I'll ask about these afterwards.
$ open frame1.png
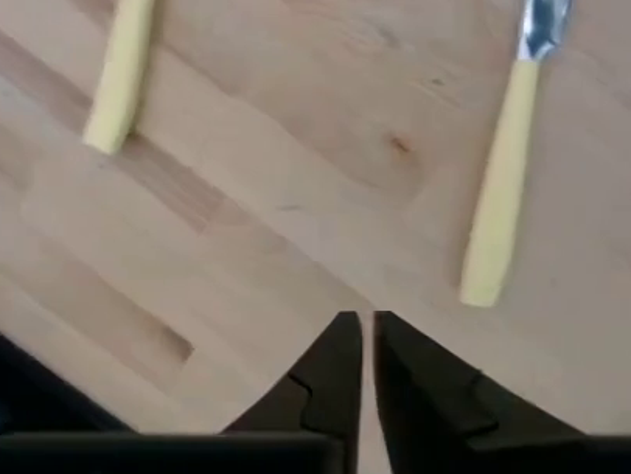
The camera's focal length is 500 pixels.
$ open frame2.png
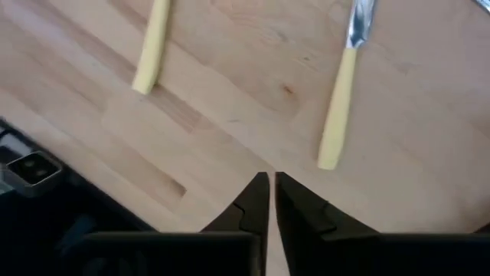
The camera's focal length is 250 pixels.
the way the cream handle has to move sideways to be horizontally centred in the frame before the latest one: left.
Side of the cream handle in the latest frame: right.
